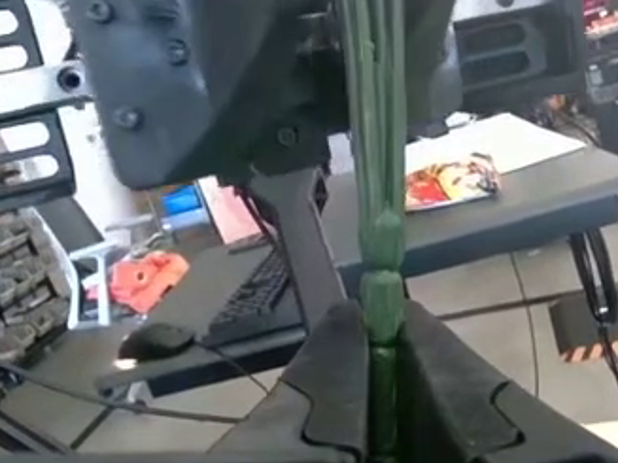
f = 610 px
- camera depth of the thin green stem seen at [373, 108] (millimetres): 97
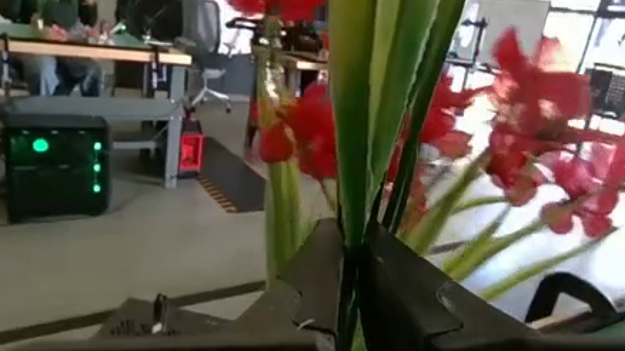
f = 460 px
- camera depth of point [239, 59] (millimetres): 4415
